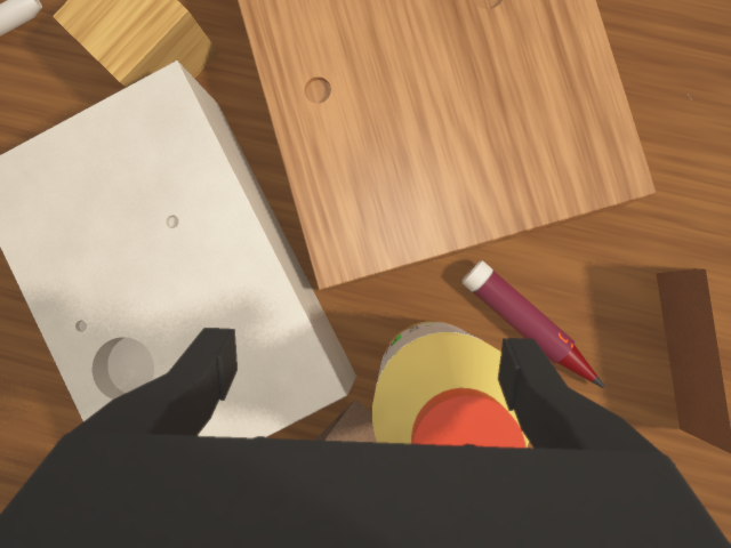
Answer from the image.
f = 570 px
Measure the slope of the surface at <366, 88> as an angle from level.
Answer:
Around 0°.
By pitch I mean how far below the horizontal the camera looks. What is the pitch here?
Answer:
Around 86°.
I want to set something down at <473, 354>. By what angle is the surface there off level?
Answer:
Around 64°.
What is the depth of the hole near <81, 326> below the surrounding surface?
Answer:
Around 0.3 cm.
